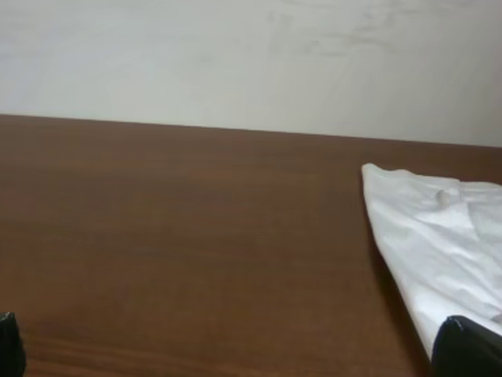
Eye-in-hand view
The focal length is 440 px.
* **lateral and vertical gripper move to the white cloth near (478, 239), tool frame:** right: 23.4 centimeters; down: 15.6 centimeters
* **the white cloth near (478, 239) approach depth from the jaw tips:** 28.1 centimeters
